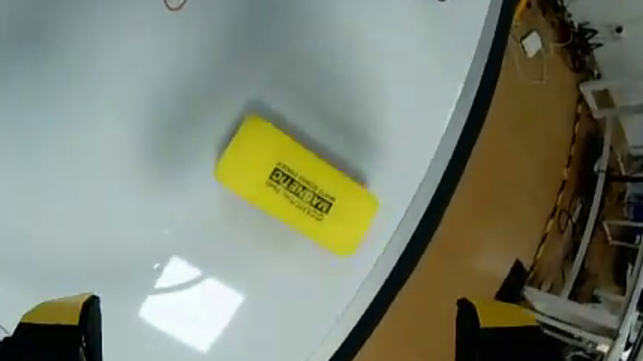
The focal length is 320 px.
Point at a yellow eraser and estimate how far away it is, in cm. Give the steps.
Position in the image: (266, 167)
Endpoints: (230, 144), (366, 230)
Apparent span = √((366 − 230)² + (230 − 144)²) = 161 px
Actual span ≈ 10.8 cm
Distance = focal length × actual span ÷ apparent span = 320 × 10.8 ÷ 161 = 21.5 cm
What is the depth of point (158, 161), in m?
0.209
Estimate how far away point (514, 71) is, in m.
1.273
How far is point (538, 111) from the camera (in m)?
1.310
